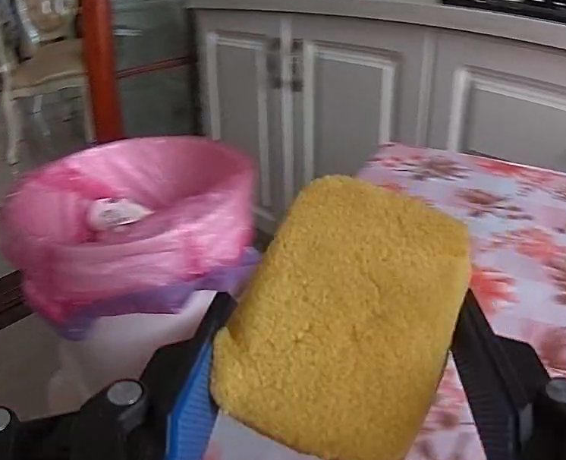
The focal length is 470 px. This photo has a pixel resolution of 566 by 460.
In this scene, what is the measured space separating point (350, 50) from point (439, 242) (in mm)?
909

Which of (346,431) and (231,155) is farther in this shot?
(231,155)

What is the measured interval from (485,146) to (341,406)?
817 mm

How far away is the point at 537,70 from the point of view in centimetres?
66.3

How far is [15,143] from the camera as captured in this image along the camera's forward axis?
225.5 centimetres

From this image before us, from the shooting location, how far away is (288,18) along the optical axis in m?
1.01

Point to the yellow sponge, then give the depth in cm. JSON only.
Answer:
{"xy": [347, 326], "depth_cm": 9.7}

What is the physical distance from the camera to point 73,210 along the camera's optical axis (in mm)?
492

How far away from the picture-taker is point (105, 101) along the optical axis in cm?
127.2

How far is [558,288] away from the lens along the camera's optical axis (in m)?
0.36

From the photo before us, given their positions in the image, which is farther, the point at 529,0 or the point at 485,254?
the point at 529,0

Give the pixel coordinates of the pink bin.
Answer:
(127,219)

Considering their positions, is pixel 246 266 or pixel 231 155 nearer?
pixel 246 266

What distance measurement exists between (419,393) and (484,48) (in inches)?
30.89

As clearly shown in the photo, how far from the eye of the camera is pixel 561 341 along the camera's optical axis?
0.31 m

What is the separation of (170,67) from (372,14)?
0.84 m

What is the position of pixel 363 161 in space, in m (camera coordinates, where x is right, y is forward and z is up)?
(0.180, 1.029, 0.153)

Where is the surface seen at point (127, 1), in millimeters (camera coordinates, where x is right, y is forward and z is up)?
(-490, 1241, 671)

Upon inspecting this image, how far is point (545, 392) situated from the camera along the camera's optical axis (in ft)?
0.23
